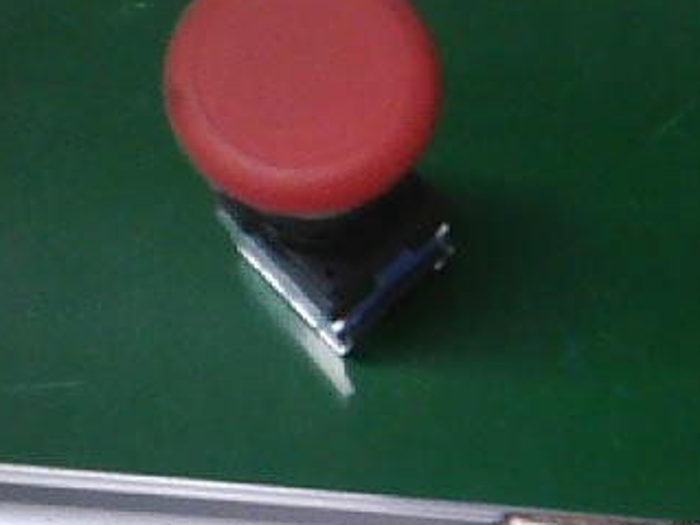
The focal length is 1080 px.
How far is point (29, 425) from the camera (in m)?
0.212
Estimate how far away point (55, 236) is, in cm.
21.9
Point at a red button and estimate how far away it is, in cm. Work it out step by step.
Location: (301, 60)
Edges: (165, 83), (437, 83)
Apparent size = 437 - 165 = 272 px
True size ~ 3.8 cm
Depth = focal length * true size / apparent size = 1080 * 3.8 / 272 = 15.1 cm
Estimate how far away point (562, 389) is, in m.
0.220
